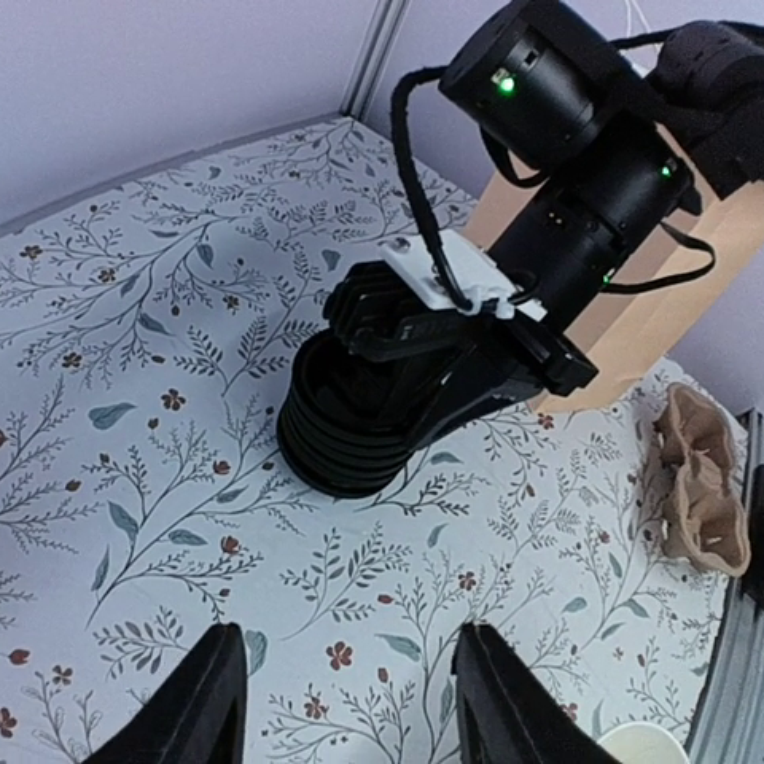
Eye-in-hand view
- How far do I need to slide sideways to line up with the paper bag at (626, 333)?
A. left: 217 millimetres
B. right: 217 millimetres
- B. right: 217 millimetres
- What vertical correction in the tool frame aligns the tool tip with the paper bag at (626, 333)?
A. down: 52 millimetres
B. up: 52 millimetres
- A. down: 52 millimetres
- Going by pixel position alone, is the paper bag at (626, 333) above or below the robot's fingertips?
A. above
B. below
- A. above
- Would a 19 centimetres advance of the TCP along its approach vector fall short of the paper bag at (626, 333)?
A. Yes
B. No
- A. Yes
